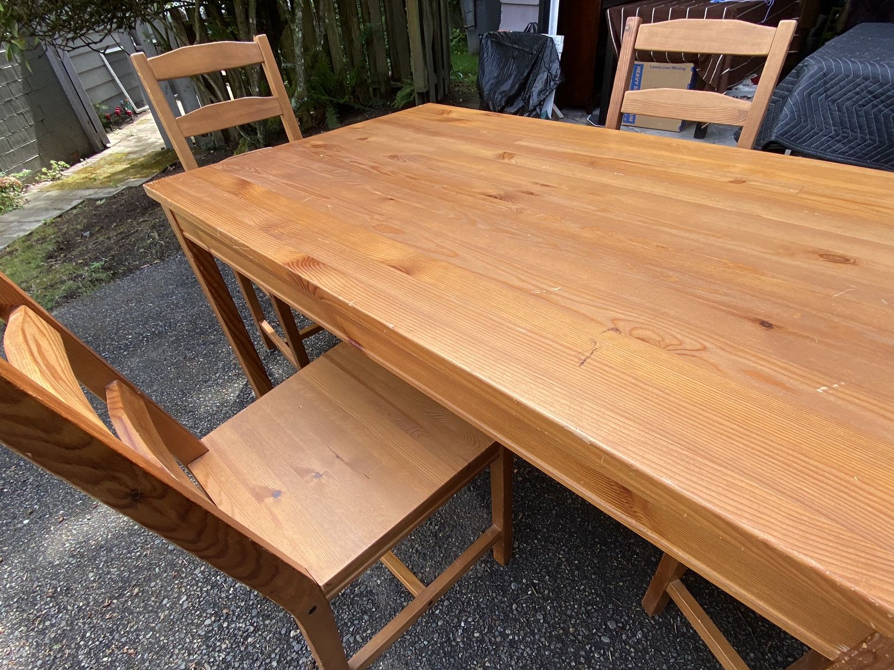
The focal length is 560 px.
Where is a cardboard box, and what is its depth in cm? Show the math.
Pixel: (659, 79)
Edges: (643, 126), (670, 64)
Size in pixels = √((670 - 643)² + (126 - 64)²) = 68 px
Actual size ≈ 26.4 cm
Depth = focal length × actual size / size in pixels = 560 × 26.4 / 68 = 217.4 cm
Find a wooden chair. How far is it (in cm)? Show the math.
Pixel: (222, 121)
Edges: (199, 45), (298, 368)
Size in pixels = √((298 - 199)² + (368 - 45)²) = 338 px
Actual size ≈ 77.0 cm
Depth = focal length × actual size / size in pixels = 560 × 77.0 / 338 = 127.6 cm
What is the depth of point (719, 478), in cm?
61.8
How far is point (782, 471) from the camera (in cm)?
61.7
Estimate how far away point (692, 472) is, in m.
0.622
